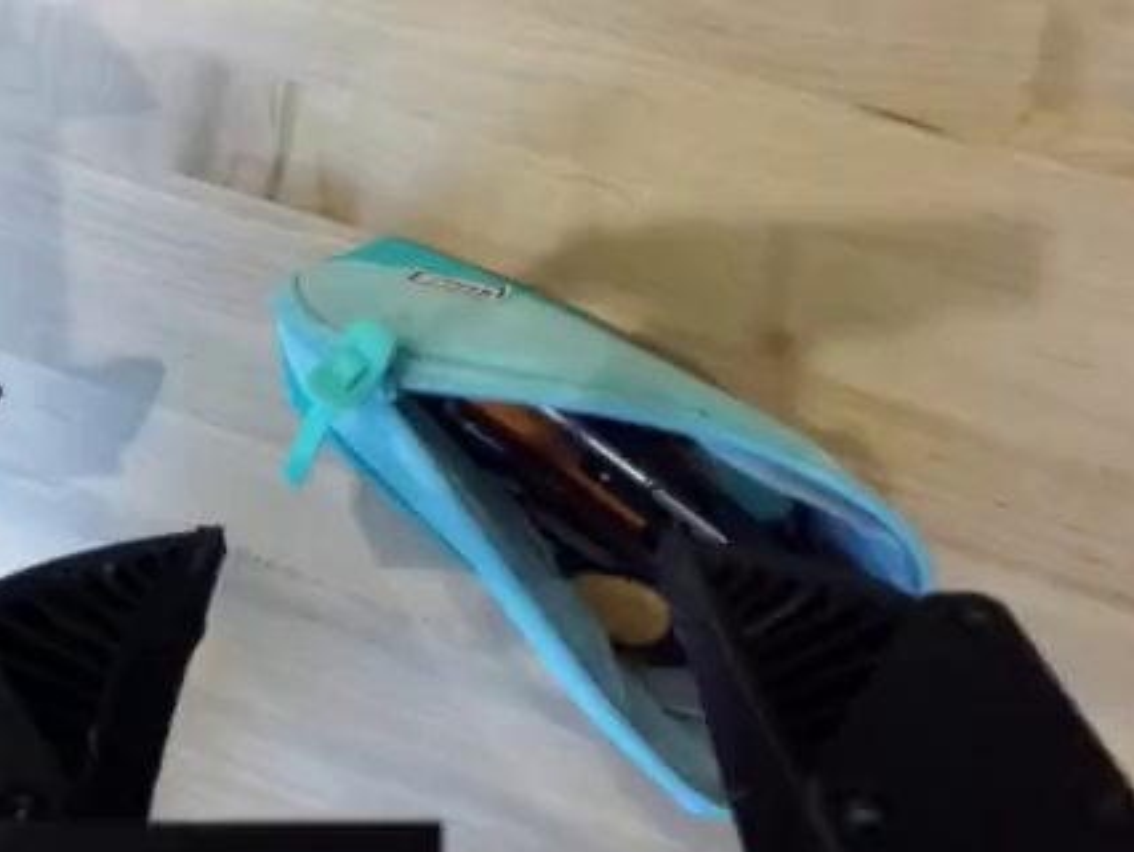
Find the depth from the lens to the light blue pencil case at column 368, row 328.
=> The camera is 27.6 cm from the light blue pencil case at column 368, row 328.
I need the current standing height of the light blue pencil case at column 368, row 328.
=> It stands 10.4 cm high.
